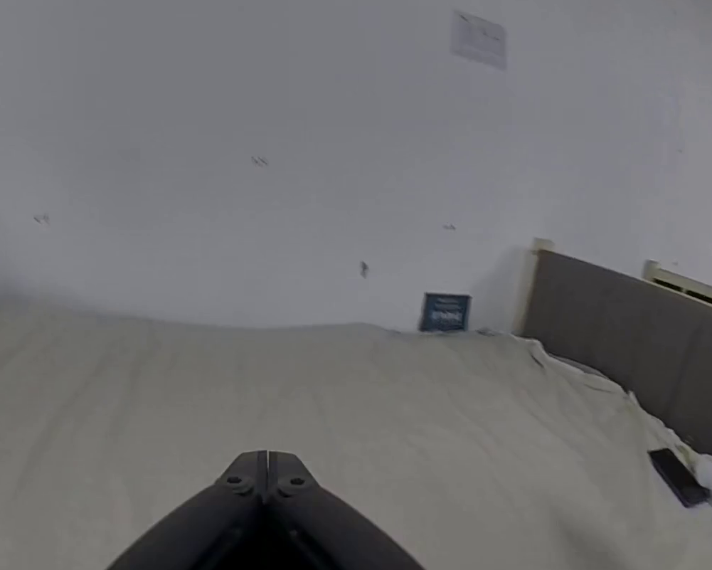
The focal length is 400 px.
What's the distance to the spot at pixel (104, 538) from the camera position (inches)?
13.2in.
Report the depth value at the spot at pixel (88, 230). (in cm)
96.7cm.
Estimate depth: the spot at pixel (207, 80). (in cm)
96.7cm.
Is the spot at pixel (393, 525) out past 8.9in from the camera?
Yes.
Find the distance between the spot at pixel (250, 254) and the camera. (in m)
1.124m.
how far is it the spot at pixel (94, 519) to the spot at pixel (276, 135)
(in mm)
1003mm.
